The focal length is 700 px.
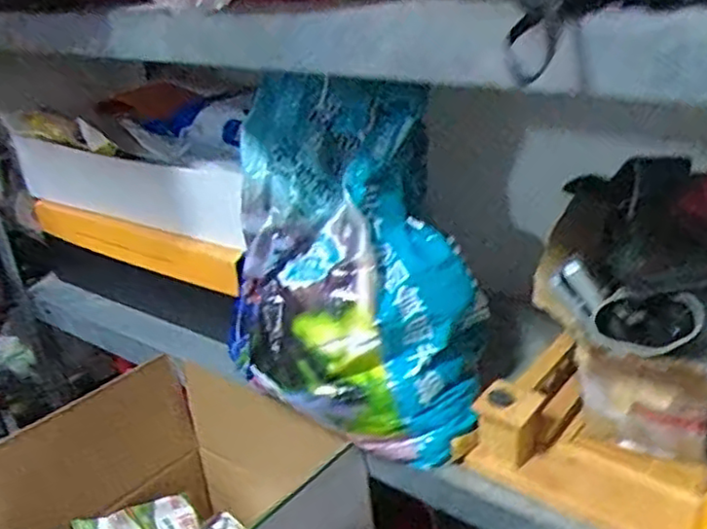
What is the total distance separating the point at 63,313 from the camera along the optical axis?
0.912m

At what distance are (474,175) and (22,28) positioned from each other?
49.8 cm

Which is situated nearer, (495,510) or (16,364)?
(495,510)

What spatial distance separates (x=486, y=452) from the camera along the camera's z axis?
0.590 meters

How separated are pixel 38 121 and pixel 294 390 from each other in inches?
17.85

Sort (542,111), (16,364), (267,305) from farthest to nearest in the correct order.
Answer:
(16,364)
(542,111)
(267,305)

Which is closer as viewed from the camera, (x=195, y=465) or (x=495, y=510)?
(x=495, y=510)

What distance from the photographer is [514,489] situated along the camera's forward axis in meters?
0.558

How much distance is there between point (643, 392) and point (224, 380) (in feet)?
1.492

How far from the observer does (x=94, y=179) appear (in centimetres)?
87.4

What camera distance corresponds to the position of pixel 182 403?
802 millimetres

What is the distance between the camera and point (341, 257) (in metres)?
0.608

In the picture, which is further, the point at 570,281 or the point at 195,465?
the point at 195,465

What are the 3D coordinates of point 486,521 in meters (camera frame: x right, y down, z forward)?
(0.109, 0.211, 0.571)

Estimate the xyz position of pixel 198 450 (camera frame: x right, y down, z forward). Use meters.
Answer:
(-0.184, 0.221, 0.829)

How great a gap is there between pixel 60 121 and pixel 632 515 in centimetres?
68.6

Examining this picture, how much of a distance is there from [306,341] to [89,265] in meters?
0.398

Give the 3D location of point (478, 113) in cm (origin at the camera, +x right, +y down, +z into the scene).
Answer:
(12.9, -15.7, 72.2)

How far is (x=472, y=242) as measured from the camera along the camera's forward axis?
0.848 metres

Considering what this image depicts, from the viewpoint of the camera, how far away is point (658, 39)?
1.170 ft

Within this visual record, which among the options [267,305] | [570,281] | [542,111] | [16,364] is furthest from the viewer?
[16,364]

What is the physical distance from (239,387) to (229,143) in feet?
0.963

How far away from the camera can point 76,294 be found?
89.7 cm
